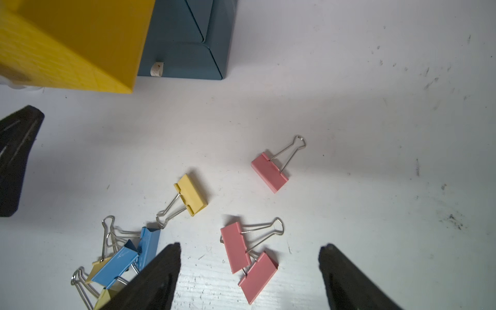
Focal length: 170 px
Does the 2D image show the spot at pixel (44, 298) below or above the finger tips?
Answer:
below
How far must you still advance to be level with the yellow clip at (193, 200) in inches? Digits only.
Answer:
5.0
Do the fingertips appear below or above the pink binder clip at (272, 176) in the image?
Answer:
below
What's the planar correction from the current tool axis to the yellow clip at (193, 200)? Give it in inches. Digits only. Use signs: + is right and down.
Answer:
[-3.1, +3.0]
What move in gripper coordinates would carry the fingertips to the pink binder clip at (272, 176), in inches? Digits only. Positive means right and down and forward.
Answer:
[+1.2, +1.9, +5.6]
